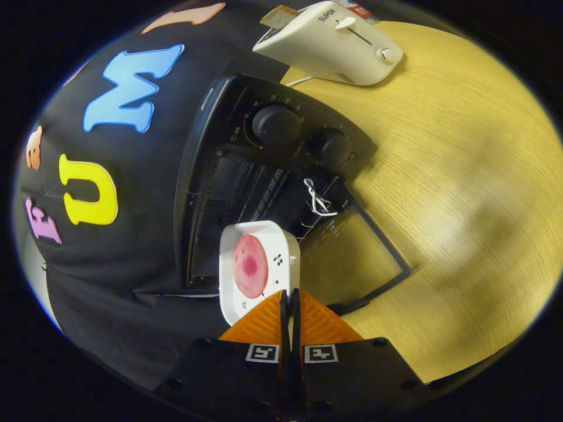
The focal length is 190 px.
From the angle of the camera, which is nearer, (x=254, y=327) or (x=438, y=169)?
(x=254, y=327)

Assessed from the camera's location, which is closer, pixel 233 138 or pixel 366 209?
pixel 233 138

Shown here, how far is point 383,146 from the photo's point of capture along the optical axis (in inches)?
7.65

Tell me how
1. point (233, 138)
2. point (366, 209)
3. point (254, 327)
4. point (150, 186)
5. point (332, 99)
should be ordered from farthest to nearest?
1. point (150, 186)
2. point (332, 99)
3. point (366, 209)
4. point (233, 138)
5. point (254, 327)

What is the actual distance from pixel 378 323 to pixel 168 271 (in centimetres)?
86.6

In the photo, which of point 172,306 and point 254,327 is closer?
point 254,327

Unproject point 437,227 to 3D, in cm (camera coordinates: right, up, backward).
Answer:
(15.0, -1.8, -13.6)

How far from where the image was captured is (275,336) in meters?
0.078

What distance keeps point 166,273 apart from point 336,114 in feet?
3.043

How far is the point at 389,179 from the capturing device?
188 millimetres

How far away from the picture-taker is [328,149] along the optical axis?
6.09 inches

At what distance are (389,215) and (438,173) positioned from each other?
0.262ft

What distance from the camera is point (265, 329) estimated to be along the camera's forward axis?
8.6cm

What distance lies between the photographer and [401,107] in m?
0.168

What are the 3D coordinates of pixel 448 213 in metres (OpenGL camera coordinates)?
(0.158, -0.001, -0.127)

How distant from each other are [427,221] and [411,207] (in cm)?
2.6

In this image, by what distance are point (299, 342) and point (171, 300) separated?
73.8cm

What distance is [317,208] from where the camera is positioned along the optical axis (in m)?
0.204

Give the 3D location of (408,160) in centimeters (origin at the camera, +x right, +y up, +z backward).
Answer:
(13.9, 6.6, -16.7)

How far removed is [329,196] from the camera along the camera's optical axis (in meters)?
0.211

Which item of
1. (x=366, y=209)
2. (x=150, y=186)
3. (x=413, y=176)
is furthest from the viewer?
(x=150, y=186)

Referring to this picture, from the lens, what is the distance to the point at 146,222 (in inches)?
22.20

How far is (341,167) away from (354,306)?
0.611 feet
